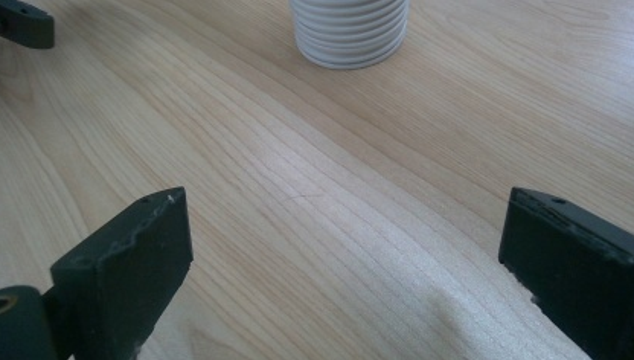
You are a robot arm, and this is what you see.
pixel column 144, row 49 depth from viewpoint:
244 mm
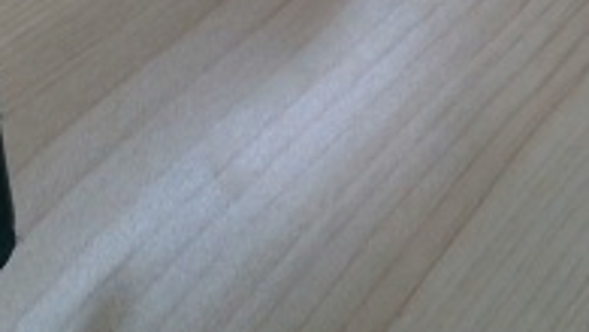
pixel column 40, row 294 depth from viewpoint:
126 mm
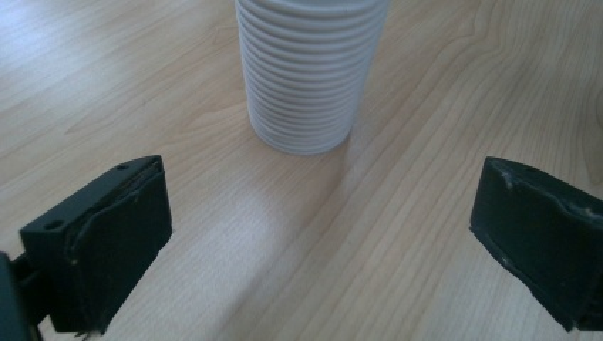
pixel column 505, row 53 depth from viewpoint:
269 mm
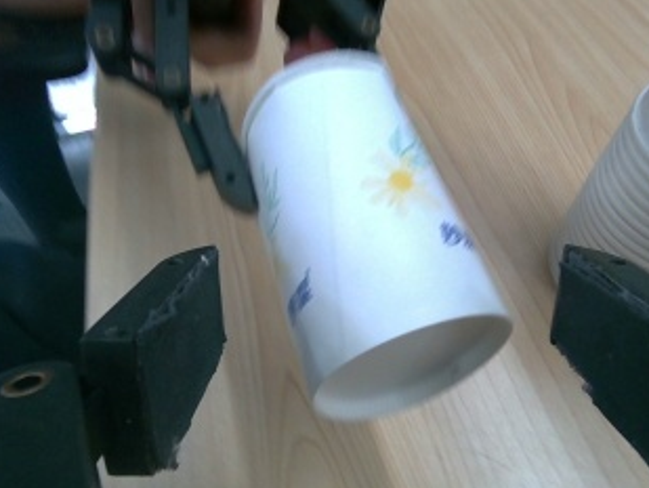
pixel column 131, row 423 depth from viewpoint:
68 mm
